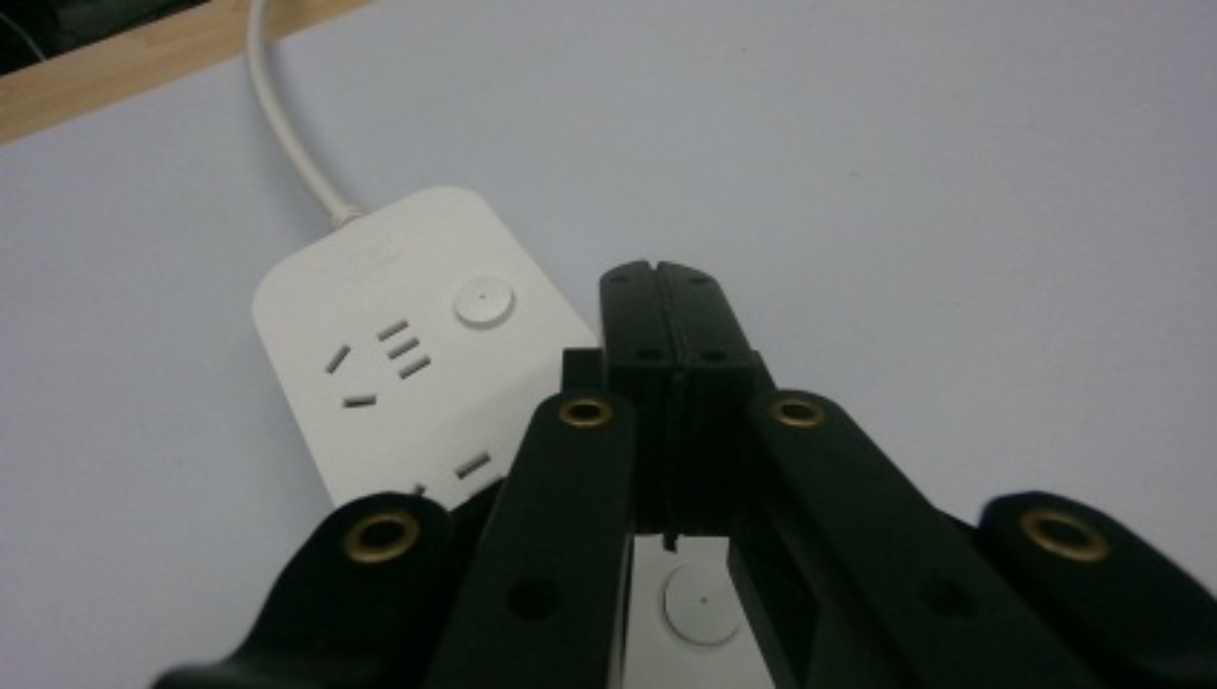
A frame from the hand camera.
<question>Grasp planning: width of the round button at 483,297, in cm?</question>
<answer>1.4 centimetres</answer>
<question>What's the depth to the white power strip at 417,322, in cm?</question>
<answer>15.2 centimetres</answer>
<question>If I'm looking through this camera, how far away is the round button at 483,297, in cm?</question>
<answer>15.1 centimetres</answer>
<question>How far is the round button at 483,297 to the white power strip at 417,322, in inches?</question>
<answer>0.7 inches</answer>
